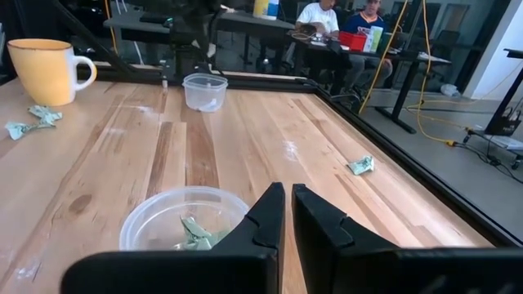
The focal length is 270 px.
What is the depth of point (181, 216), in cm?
24.9
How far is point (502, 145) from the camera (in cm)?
264.1
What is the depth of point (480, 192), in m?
1.989
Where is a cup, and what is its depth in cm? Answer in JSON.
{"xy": [46, 61], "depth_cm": 43.5}
